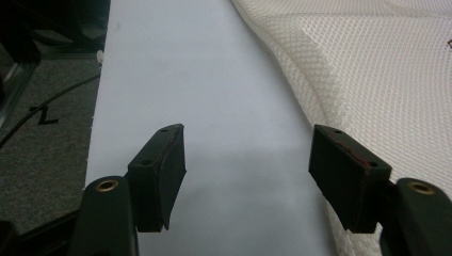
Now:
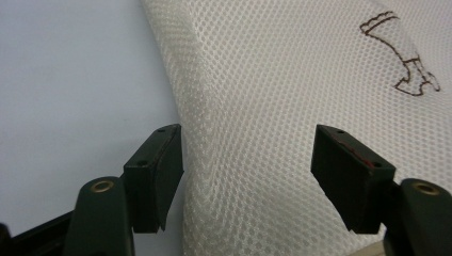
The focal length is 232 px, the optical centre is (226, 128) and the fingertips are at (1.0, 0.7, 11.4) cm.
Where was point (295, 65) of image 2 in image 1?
[393, 73]
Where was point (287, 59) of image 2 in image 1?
[386, 68]
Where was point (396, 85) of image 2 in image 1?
out of view
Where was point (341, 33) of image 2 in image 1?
[430, 48]
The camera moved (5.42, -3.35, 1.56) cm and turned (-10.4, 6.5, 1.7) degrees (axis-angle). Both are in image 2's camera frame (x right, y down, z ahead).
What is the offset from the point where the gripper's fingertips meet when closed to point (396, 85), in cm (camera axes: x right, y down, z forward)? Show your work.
Match in image 1: out of view, so can't triangulate
Estimated depth ≈ 18.1 cm
Right of the camera = (x - centre x) * depth / focal length = (396 - 226) * 18.1 / 232 = 13.3 cm
Down from the camera = (y - centre y) * depth / focal length = (85 - 128) * 18.1 / 232 = -3.4 cm
Offset = (right, down, depth) - fingertips = (13.3, -3.4, 18.1) - (1.0, 0.7, 11.4) = (12.3, -4.1, 6.7) cm
Between the fingers? no
